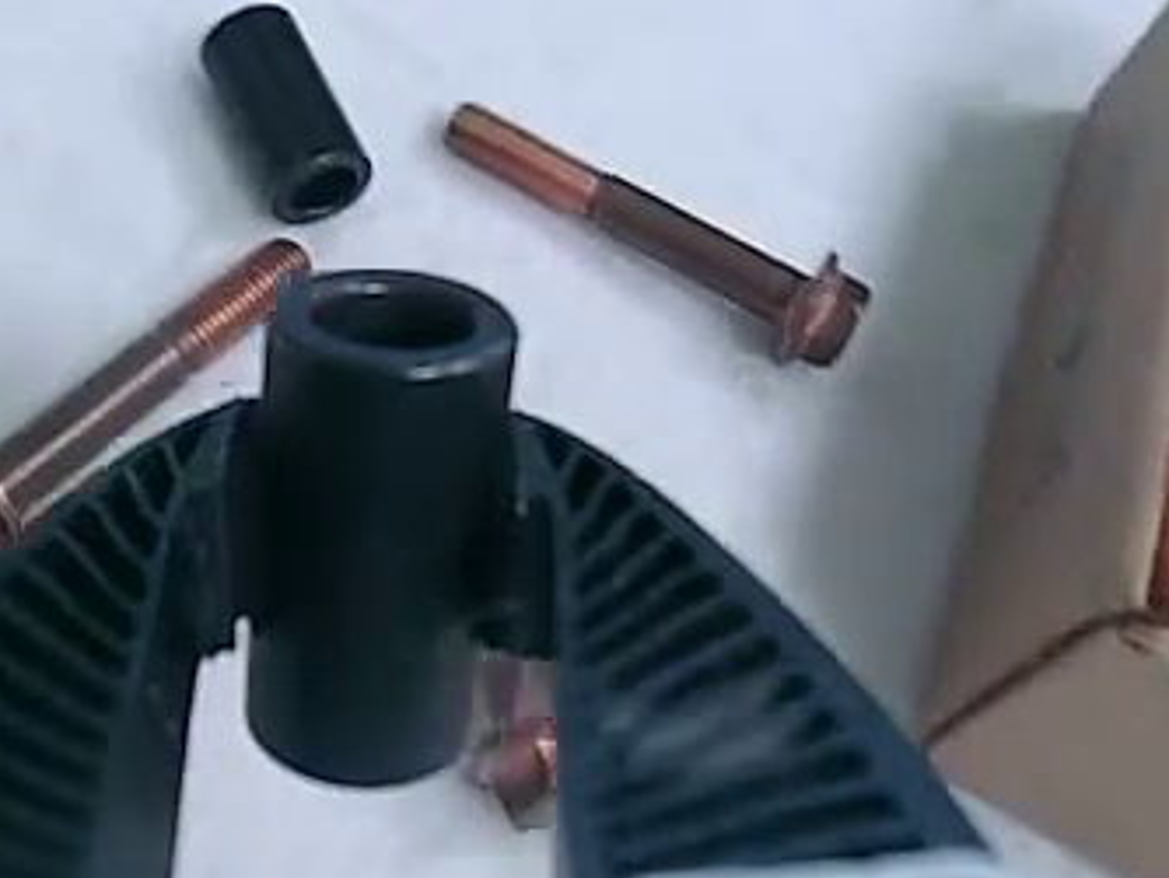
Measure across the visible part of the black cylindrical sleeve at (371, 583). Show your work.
Physical size ≈ 4.2 cm
Edge pixels: (363, 786), (384, 272)
Size in pixels = √((384 - 363)² + (786 - 272)²) = 514 px
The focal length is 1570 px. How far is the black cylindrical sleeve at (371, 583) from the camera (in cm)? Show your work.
Depth = focal length · physical size / size in pixels = 1570 · 4.2 / 514 = 12.8 cm
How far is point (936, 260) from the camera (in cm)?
28.6
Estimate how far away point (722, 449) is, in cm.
25.0
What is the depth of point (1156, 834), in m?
0.209
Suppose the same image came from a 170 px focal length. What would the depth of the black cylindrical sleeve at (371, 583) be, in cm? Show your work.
Depth = focal length · physical size / size in pixels = 170 · 4.2 / 514 = 1.4 cm
